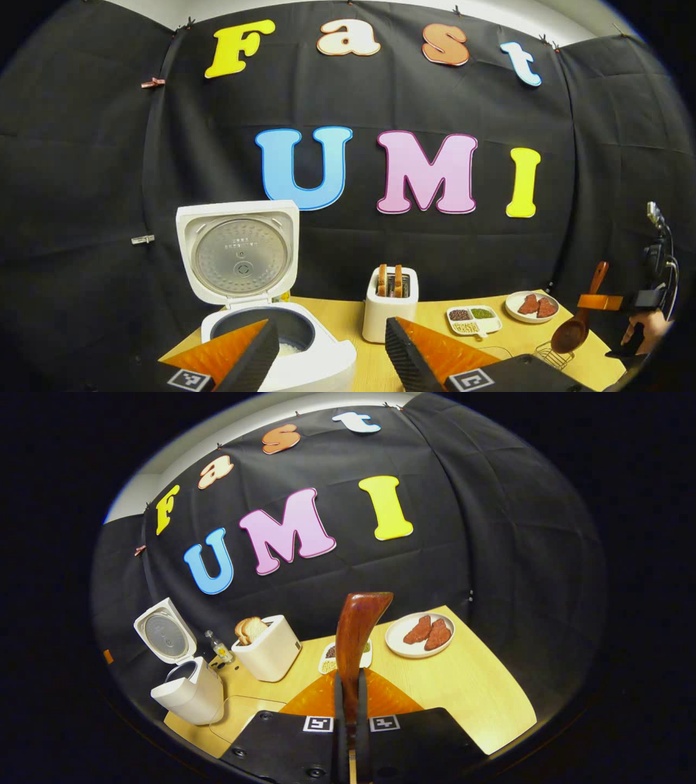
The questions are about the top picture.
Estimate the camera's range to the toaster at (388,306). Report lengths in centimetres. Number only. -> 50.3
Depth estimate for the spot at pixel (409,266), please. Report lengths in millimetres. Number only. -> 820
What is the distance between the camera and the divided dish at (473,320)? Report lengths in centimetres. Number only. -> 57.3
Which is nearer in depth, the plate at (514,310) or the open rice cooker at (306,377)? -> open rice cooker
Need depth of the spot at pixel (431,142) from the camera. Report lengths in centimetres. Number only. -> 78.9
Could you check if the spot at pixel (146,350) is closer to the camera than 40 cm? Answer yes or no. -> no
